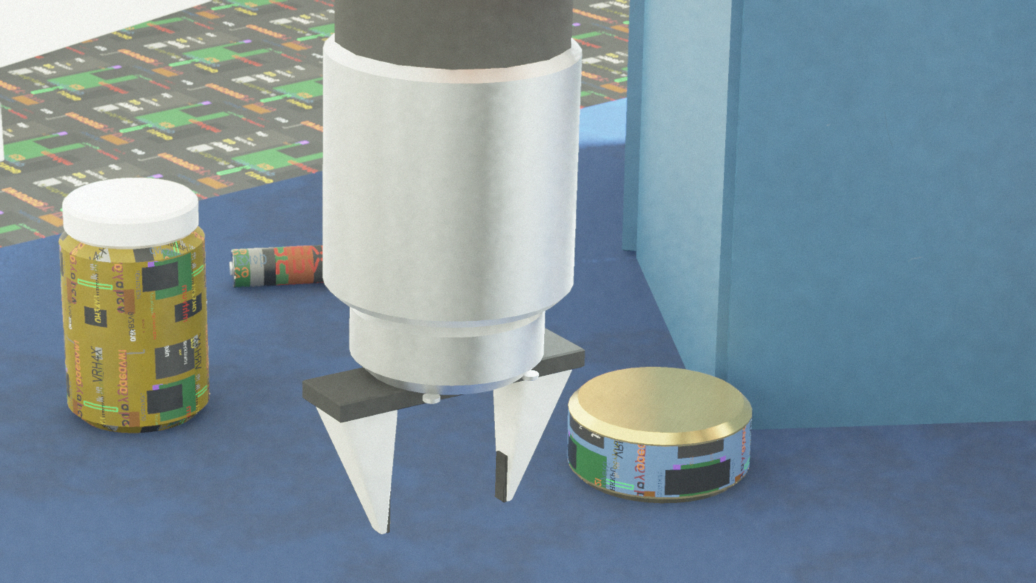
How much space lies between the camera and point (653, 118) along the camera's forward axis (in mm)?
1393

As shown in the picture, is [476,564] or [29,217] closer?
[476,564]

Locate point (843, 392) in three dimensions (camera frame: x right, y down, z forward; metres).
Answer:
(0.157, 0.049, 1.241)

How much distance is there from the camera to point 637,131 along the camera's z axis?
144.3cm

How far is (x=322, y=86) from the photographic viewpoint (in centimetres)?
466.8

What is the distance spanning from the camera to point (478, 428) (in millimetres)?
1239

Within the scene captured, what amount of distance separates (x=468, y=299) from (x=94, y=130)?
376.7cm

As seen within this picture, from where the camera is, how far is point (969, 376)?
1.245 meters

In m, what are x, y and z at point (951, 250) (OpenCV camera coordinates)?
(0.206, -0.020, 1.220)

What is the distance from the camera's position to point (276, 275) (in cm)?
140.5

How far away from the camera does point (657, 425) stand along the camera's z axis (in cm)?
115.9

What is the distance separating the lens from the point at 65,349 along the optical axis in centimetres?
123.1

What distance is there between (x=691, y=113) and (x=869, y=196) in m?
0.115

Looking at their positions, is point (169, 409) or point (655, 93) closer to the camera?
point (169, 409)

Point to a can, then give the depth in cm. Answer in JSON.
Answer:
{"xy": [659, 434], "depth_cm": 115.1}

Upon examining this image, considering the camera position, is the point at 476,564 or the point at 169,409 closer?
the point at 476,564

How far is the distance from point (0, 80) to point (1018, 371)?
3652mm

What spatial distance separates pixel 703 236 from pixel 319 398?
54.5 cm
